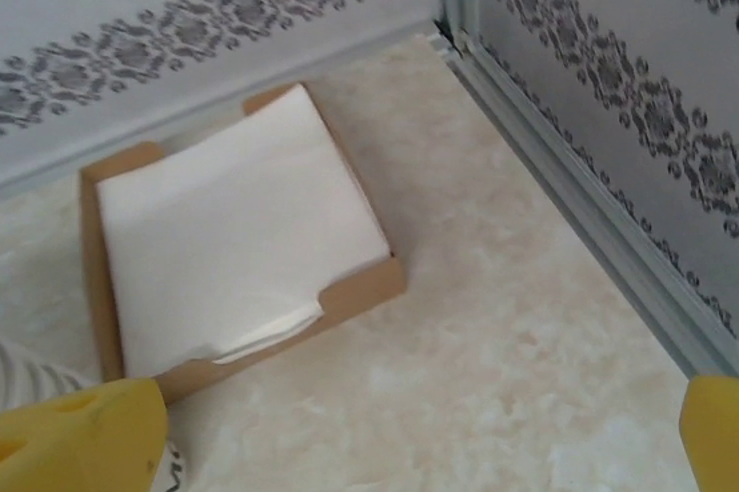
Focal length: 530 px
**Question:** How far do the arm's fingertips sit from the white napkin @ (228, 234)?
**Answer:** 14 inches

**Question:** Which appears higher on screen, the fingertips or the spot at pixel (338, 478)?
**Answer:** the fingertips

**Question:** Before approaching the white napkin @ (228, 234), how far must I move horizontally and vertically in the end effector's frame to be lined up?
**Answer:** left 6 inches, down 5 inches

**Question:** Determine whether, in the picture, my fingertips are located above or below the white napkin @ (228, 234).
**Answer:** below

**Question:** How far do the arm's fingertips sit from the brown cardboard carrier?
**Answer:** 12 inches

